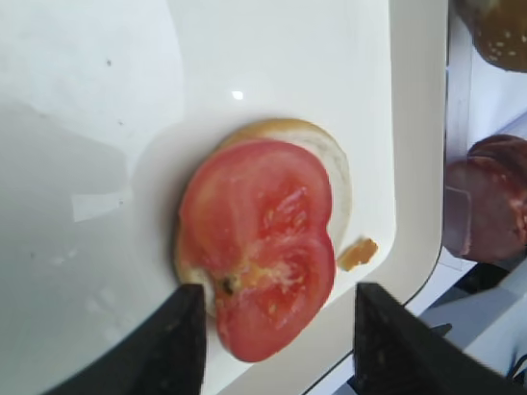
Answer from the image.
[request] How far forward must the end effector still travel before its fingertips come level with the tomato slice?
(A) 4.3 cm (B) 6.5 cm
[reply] A
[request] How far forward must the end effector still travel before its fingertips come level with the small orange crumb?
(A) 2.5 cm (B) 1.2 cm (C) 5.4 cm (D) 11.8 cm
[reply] D
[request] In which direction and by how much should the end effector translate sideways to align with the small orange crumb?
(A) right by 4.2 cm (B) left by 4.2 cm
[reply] A
